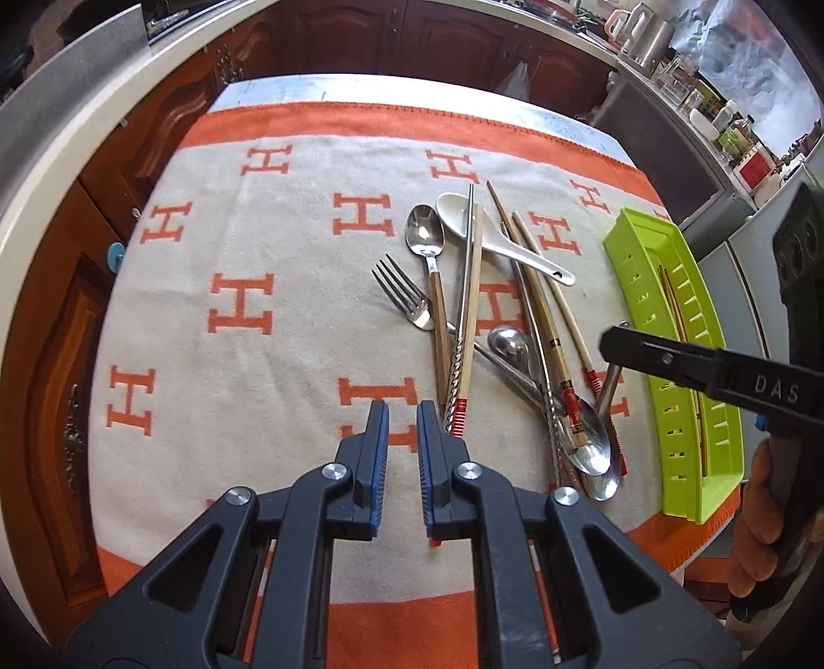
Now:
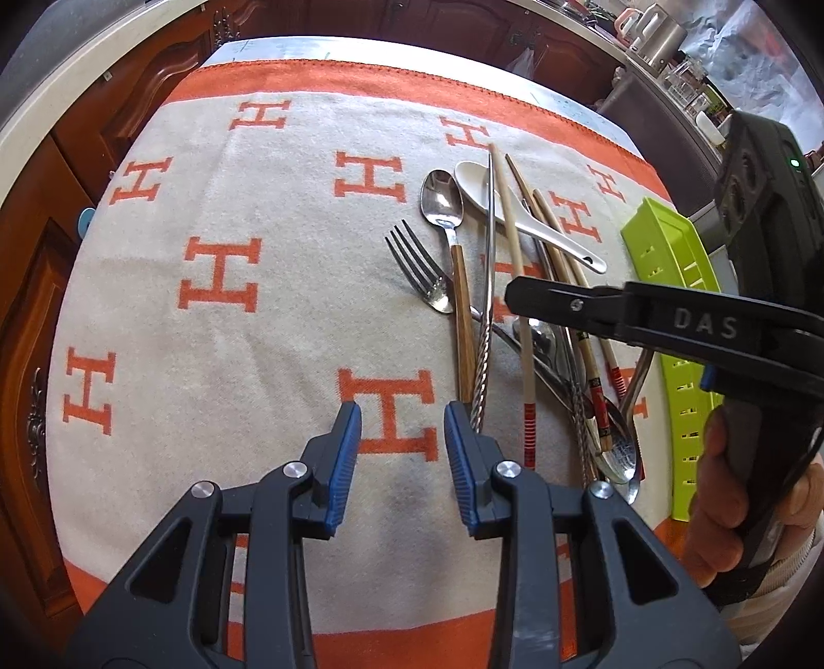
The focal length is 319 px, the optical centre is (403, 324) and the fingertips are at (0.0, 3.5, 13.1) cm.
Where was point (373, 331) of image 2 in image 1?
[366, 346]
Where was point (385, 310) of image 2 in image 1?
[376, 329]
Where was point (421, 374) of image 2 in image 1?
[406, 381]
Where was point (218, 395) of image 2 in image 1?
[242, 400]
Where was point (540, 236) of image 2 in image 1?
[514, 257]
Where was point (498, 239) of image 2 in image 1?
[475, 262]
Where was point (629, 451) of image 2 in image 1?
[603, 447]
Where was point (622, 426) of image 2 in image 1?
[595, 425]
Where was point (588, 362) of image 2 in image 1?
[560, 366]
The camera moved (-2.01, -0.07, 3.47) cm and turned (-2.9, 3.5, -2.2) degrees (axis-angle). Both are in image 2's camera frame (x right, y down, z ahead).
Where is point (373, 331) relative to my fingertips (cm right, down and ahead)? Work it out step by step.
In image 1: (366, 346)
Lens distortion: small
With the camera's turn undone = (366, 346) rotated by (2.9, -3.5, 2.2) degrees = (346, 328)
Shift in x = 346 - 373 = -27 px
Pixels from centre = 346 - 403 = -57 px
Depth = (focal length · move right - pixels from centre · move ahead) / shift = (319 · (-2.01) - (-57) · 3.47) / (-27) = (-641.19 - (-197.79)) / (-27) = -443.4 / (-27) = 16.4 cm
Right of the camera = (x - centre x) · depth / focal length = (373 - 403) · 16.4 / 319 = -1.5 cm
Down from the camera = (y - centre y) · depth / focal length = (331 - 324) · 16.4 / 319 = 0.4 cm
Offset = (right, down, depth) - fingertips = (-1.5, 0.4, 16.4) - (0.0, 3.5, 13.1) = (-1.5, -3.1, 3.3) cm
Would the fingertips close on that exact spot? no
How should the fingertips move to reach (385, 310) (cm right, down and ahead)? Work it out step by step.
In image 1: (376, 329)
Lens distortion: small
With the camera's turn undone = (376, 329) rotated by (2.9, -3.5, 2.2) degrees = (356, 311)
Shift in x = 356 - 385 = -29 px
Pixels from centre = 356 - 403 = -47 px
Depth = (focal length · move right - pixels from centre · move ahead) / shift = (319 · (-2.01) - (-47) · 3.47) / (-29) = (-641.19 - (-163.09)) / (-29) = -478.1 / (-29) = 16.5 cm
Right of the camera = (x - centre x) · depth / focal length = (385 - 403) · 16.5 / 319 = -0.9 cm
Down from the camera = (y - centre y) · depth / focal length = (310 - 324) · 16.5 / 319 = -0.7 cm
Offset = (right, down, depth) - fingertips = (-0.9, -0.7, 16.5) - (0.0, 3.5, 13.1) = (-0.9, -4.2, 3.4) cm
Would the fingertips close on that exact spot? no
